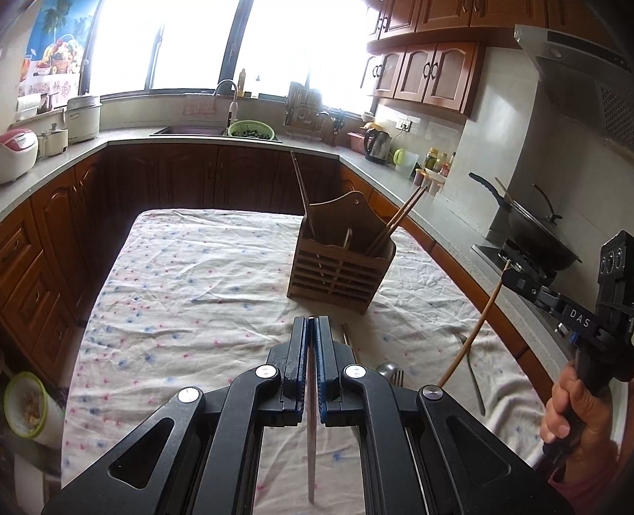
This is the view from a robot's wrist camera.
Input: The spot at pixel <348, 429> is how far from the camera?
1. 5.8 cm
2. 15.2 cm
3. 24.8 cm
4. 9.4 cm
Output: 3.
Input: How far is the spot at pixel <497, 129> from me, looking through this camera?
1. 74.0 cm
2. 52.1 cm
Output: 1.
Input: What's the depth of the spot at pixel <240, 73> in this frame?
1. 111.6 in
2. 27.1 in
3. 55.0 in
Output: 3.
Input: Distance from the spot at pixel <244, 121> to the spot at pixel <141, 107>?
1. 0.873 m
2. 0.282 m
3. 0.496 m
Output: 1.
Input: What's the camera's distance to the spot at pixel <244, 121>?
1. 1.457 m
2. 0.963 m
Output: 1.
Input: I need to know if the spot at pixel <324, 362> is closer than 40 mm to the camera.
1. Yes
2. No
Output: 2.
